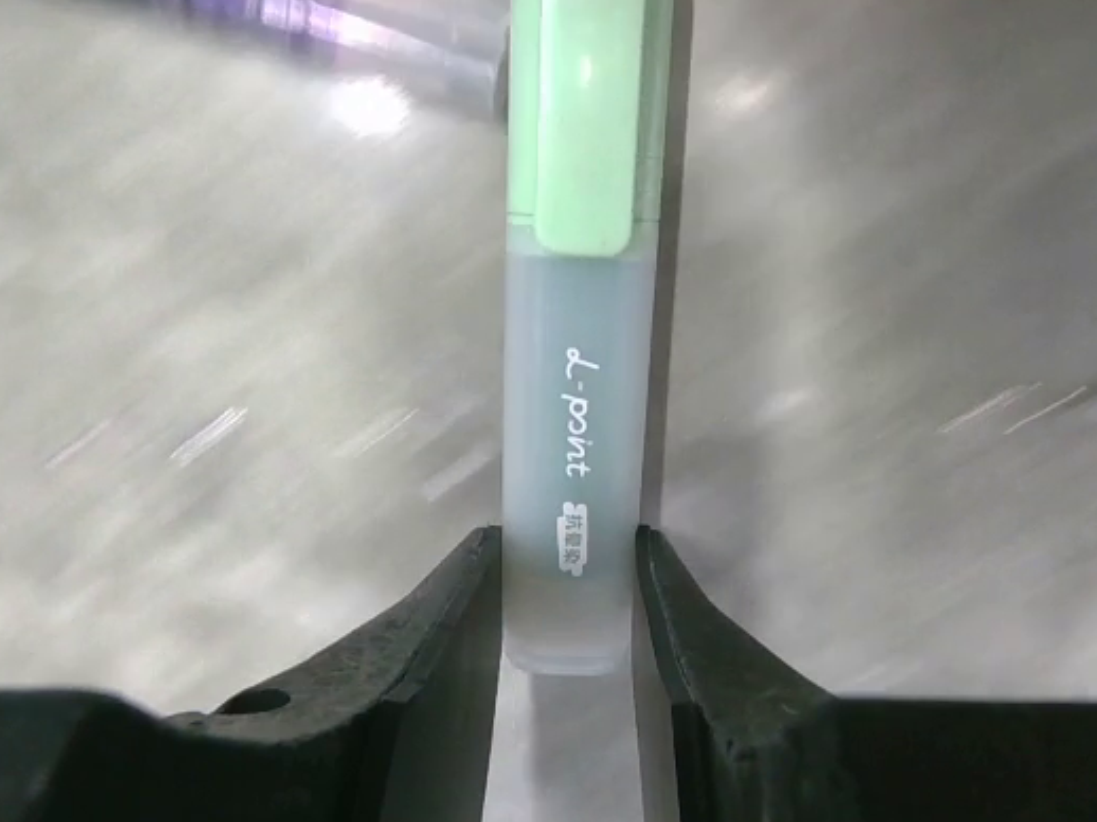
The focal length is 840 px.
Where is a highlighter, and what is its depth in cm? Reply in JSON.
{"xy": [591, 3], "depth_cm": 11.3}
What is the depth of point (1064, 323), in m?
0.138
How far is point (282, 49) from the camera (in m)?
0.134
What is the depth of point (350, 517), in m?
0.158
